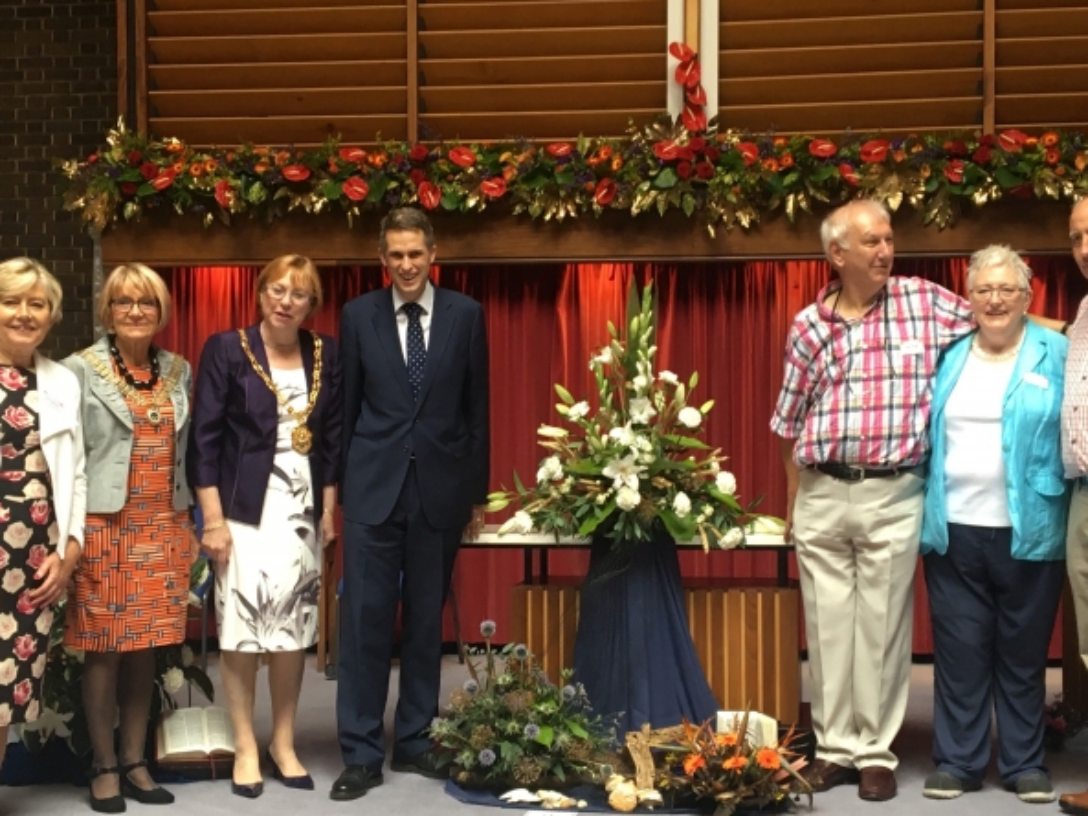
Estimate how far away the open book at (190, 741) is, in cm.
450.0
